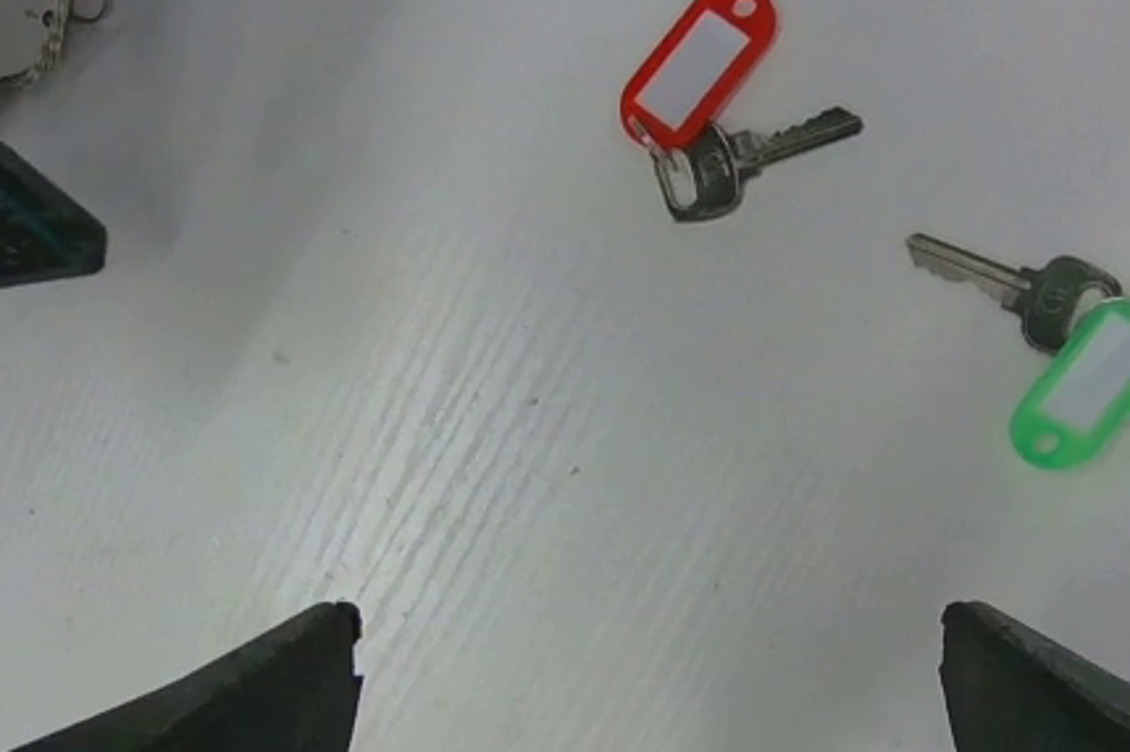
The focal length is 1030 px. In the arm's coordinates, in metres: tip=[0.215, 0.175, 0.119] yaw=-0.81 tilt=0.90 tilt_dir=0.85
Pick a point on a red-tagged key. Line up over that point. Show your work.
Red-tagged key: at (723, 35)
Going straight down, the gripper lands at: (702, 576)
Error right in the image ≈ 0.006 m
Error up in the image ≈ 0.135 m
Image right, in the arm's axes = (cos(yaw), sin(yaw)) = (cos(-0.81), sin(-0.81)) = (0.689, -0.724)
Image up, in the arm's axes = (-sin(yaw), cos(yaw)) = (0.724, 0.689)
Move = error right × image right + error up × image up = 0.006 × (0.689, -0.724) + 0.135 × (0.724, 0.689) = (0.102, 0.089) m
New position = tip + move = (0.215, 0.175) + (0.102, 0.089) = (0.317, 0.264) m
Distance to move = √(0.102² + 0.089²) = 0.135 m
Lined up to begin with (within 0.02 m)? 0.135 ≥ 0.02, so no
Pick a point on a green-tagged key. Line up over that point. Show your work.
Green-tagged key: at (1120, 351)
Going straight down, the gripper lands at: (702, 576)
Error right in the image ≈ 0.098 m
Error up in the image ≈ 0.053 m
Image right, in the arm's axes = (cos(yaw), sin(yaw)) = (cos(-0.81), sin(-0.81)) = (0.689, -0.724)
Image up, in the arm's axes = (-sin(yaw), cos(yaw)) = (0.724, 0.689)
Move = error right × image right + error up × image up = 0.098 × (0.689, -0.724) + 0.053 × (0.724, 0.689) = (0.106, -0.034) m
New position = tip + move = (0.215, 0.175) + (0.106, -0.034) = (0.321, 0.141) m
Distance to move = √(0.106² + (-0.034)²) = 0.111 m
Lined up to begin with (within 0.02 m)? 0.111 ≥ 0.02, so no
